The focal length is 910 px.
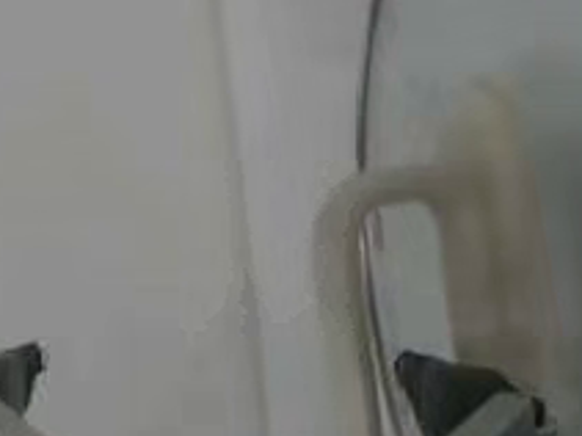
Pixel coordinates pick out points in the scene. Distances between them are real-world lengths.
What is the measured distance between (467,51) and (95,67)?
1.061ft

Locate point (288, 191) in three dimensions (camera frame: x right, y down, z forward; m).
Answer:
(-0.003, -0.014, 0.467)

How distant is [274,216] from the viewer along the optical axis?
1.627ft

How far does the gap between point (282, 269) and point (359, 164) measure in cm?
14.2

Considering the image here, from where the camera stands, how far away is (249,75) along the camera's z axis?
502mm

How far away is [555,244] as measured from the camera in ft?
0.877

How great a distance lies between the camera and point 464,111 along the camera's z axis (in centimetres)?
28.8

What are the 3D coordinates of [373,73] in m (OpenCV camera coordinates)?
(0.030, -0.054, 0.336)

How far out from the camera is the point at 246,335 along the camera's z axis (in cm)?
58.5

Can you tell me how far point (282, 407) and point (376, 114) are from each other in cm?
24.8

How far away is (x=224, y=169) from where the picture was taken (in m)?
0.569

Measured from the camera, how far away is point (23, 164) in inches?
21.21

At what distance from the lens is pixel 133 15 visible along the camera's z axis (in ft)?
1.794

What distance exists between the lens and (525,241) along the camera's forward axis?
280 millimetres

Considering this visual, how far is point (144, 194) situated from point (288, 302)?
0.407ft

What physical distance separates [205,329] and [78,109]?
160 millimetres

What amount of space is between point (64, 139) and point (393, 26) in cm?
28.7

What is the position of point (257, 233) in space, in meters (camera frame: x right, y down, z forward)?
(-0.020, 0.008, 0.532)
